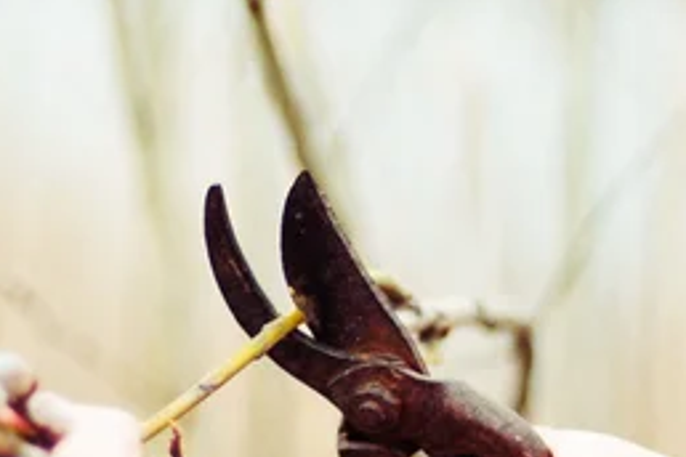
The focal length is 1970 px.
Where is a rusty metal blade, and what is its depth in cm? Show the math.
Position in the image: (259, 301)
Endpoints: (203, 203), (328, 394)
Apparent span = sqrt((328 - 203)^2 + (394 - 203)^2) = 228 px
Actual span: about 6.2 cm
Depth = focal length * actual span / apparent span = 1970 * 6.2 / 228 = 53.6 cm
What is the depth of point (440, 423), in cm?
55.7
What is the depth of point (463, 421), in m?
0.56
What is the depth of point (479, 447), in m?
0.57
